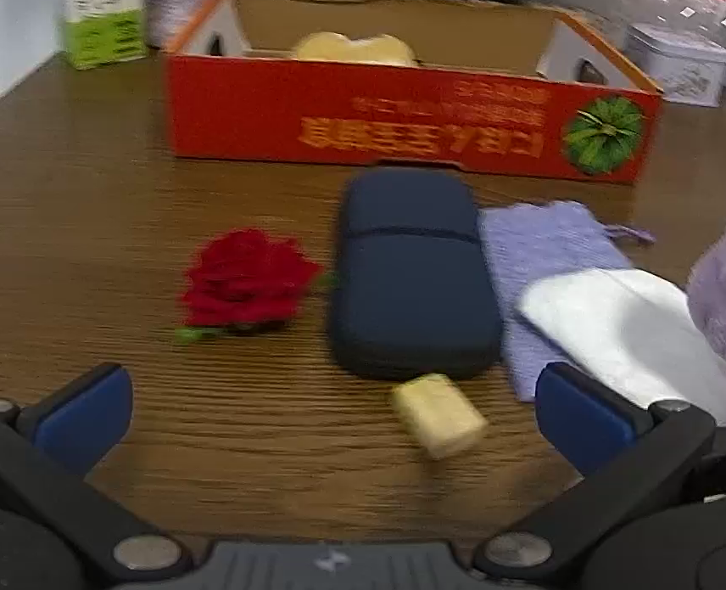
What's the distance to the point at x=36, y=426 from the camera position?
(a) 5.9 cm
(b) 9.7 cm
b
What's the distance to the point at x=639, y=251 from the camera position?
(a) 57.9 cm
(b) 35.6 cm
b
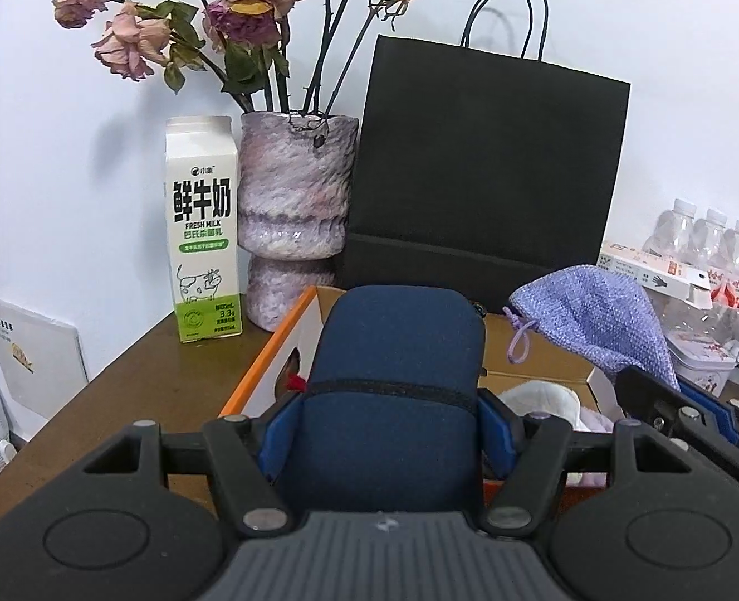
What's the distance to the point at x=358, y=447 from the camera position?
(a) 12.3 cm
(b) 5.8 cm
a
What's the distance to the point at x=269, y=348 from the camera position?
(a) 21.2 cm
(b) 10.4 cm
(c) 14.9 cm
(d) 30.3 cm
d
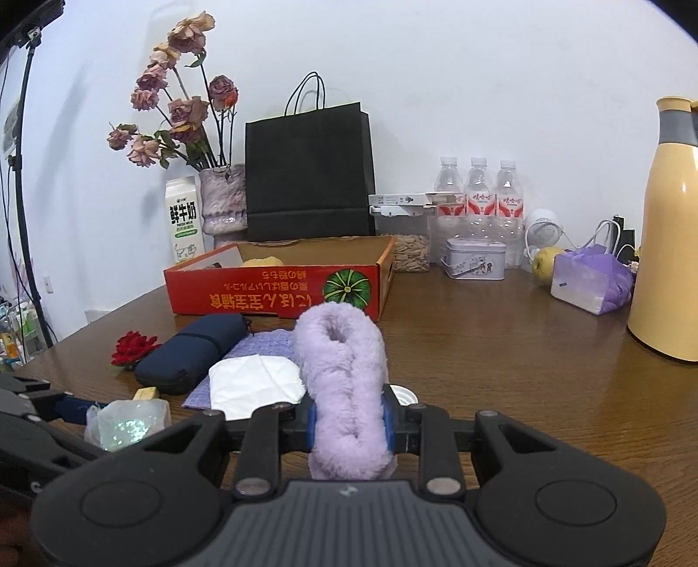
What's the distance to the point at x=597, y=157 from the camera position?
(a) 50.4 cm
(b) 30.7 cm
a
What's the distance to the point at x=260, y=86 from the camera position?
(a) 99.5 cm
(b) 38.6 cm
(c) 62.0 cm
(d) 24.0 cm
c
